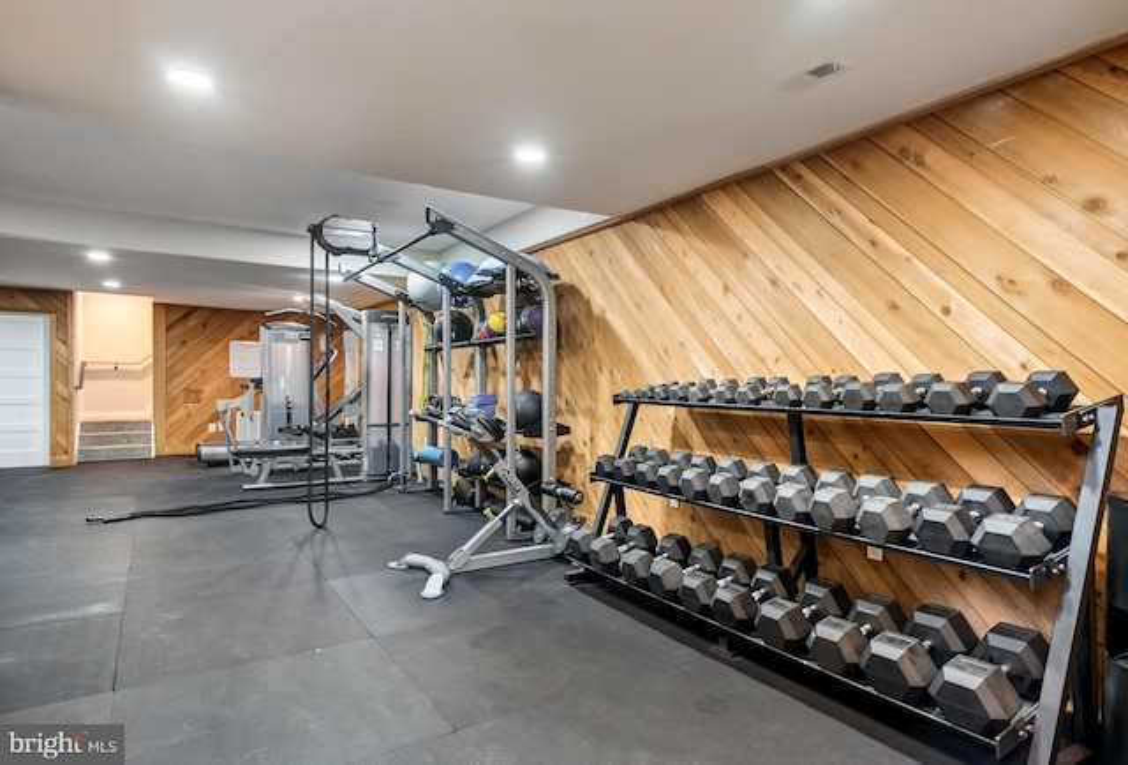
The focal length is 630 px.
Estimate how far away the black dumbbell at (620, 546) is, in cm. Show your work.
Edges: (589, 545), (657, 545)
Actual size ≈ 35.2 cm
Apparent size = 657 − 589 = 68 px
Depth = focal length × actual size ÷ apparent size = 630 × 35.2 ÷ 68 = 326.1 cm
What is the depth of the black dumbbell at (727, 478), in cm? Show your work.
Edges: (734, 457), (718, 504)
Actual size ≈ 22.2 cm
Apparent size = √((734 − 718)² + (504 − 457)²) = 50 px
Depth = focal length × actual size ÷ apparent size = 630 × 22.2 ÷ 50 = 279.7 cm
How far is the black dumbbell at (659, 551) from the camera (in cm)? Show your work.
Edges: (619, 561), (686, 561)
Actual size ≈ 32.3 cm
Apparent size = 686 − 619 = 67 px
Depth = focal length × actual size ÷ apparent size = 630 × 32.3 ÷ 67 = 303.7 cm
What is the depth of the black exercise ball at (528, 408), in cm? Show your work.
Edges: (526, 389), (526, 431)
Actual size ≈ 30.8 cm
Apparent size = 431 − 389 = 42 px
Depth = focal length × actual size ÷ apparent size = 630 × 30.8 ÷ 42 = 462.0 cm
